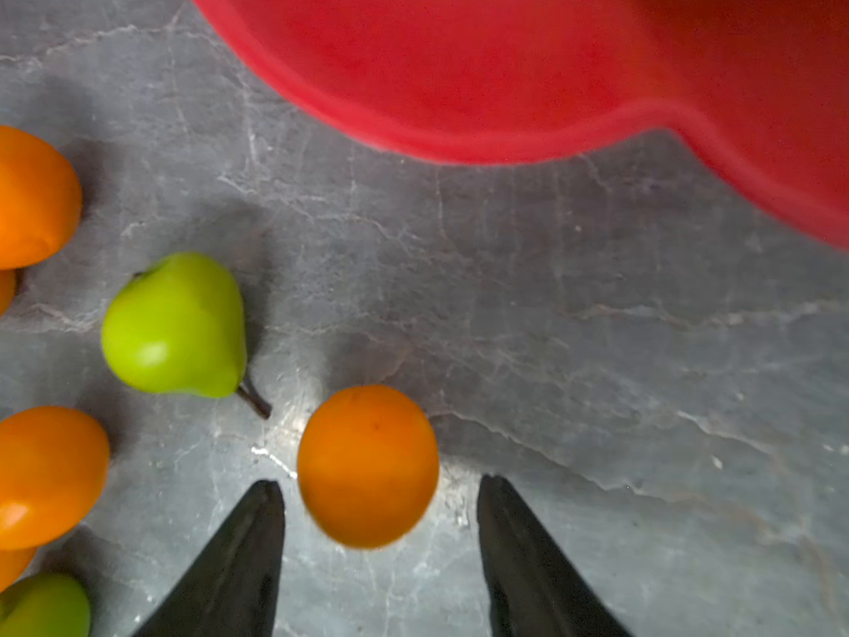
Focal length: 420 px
1. Could you tell me the width of the stray orange at pixel (368, 445)? Reply in plain English.
Around 3.1 cm, I'd say.
2. depth from camera for the stray orange at pixel (368, 445)
Reply in plain English.
The stray orange at pixel (368, 445) sits about 8.9 cm away.
